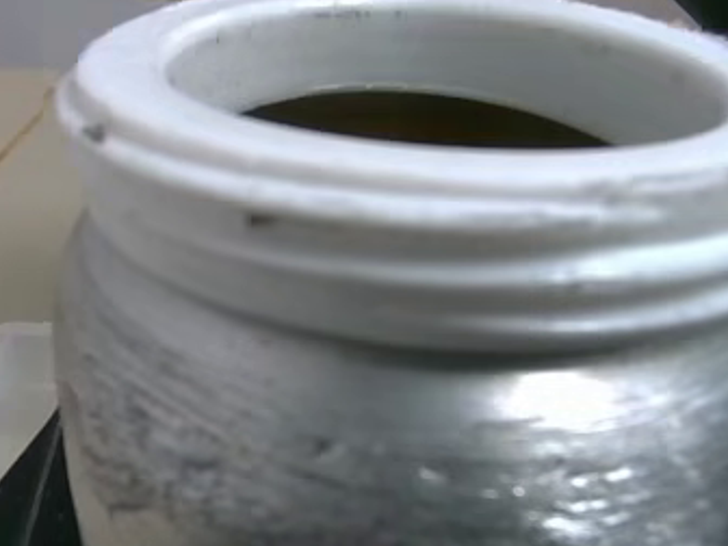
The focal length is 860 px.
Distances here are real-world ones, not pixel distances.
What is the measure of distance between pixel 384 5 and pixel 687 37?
0.022 m

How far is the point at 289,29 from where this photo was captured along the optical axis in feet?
0.223

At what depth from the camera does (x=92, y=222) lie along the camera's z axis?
0.057 m

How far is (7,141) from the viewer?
1.665 feet

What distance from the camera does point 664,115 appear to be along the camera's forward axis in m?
0.065

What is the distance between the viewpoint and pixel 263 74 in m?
0.068

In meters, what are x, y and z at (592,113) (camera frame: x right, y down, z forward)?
(0.017, -0.012, 0.069)

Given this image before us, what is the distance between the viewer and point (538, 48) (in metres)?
0.069

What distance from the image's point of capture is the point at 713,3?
0.277 m

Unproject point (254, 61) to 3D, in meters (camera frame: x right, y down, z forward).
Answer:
(-0.009, -0.017, 0.068)

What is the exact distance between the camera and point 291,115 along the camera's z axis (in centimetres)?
7.1

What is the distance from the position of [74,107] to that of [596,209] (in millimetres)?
33

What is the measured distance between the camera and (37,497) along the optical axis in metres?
0.066

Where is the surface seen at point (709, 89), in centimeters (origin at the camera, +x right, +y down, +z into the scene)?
(2.4, -1.3, 6.3)
